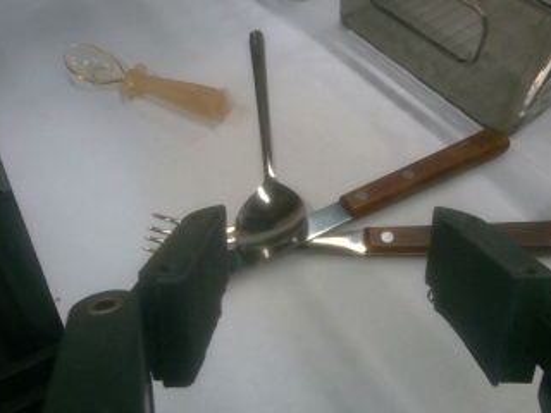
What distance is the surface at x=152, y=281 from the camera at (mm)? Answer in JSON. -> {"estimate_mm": 69}
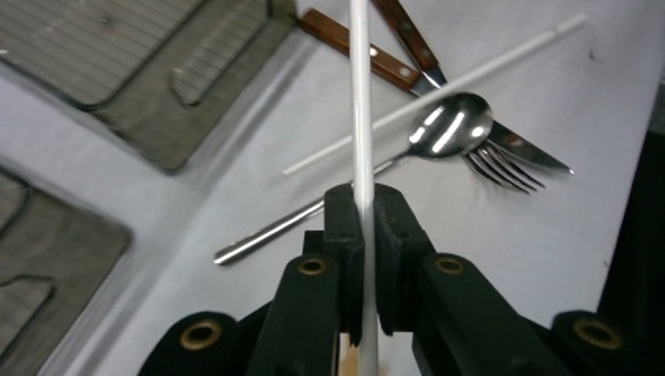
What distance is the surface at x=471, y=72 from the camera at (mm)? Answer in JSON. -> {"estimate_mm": 231}
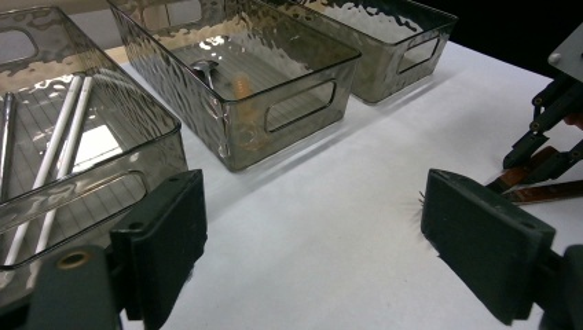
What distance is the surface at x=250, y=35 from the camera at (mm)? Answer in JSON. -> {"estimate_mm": 414}
